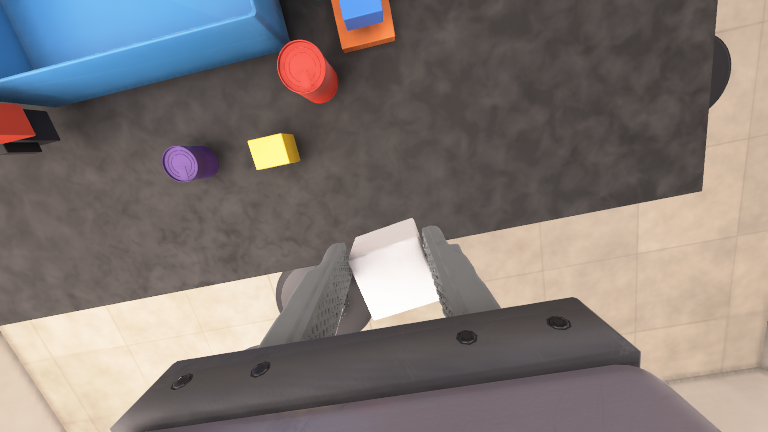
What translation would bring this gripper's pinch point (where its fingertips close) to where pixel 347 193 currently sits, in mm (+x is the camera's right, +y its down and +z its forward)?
(-73, -68, 350)

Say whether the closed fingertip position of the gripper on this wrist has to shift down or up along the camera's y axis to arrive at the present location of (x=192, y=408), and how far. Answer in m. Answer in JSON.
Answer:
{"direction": "down", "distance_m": 0.018}

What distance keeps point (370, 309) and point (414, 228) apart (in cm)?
6.4

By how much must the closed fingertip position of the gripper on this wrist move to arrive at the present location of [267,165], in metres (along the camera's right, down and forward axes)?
(-0.200, -0.110, 0.279)

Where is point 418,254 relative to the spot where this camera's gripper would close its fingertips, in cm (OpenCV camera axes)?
(2.1, 0.1, -0.7)

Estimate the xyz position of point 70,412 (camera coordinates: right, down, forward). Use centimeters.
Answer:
(-187.8, 117.7, 163.3)

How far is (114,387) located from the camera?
1579 millimetres

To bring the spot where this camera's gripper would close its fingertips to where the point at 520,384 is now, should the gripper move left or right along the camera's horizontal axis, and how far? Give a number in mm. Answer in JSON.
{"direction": "right", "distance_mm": 23}

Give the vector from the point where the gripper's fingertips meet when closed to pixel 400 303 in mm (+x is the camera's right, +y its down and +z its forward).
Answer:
(10, 36, 3)

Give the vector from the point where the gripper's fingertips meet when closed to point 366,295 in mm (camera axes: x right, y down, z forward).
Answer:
(-13, 30, 1)

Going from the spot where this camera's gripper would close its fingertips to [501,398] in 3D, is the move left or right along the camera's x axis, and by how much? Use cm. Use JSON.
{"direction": "right", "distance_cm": 1.9}

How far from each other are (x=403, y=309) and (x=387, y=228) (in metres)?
0.06

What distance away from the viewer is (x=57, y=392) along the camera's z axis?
1596mm

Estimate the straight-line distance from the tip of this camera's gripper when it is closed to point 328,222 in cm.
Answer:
38.3

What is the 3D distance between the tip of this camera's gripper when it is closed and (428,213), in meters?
0.37

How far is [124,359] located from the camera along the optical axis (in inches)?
60.12

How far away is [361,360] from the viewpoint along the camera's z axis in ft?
0.21

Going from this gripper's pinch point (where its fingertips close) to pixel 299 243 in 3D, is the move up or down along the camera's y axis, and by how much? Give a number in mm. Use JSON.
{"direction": "down", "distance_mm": 33}

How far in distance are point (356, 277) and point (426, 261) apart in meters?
0.05

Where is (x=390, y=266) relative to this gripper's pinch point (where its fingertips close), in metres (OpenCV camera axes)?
(0.003, 0.009, -0.005)
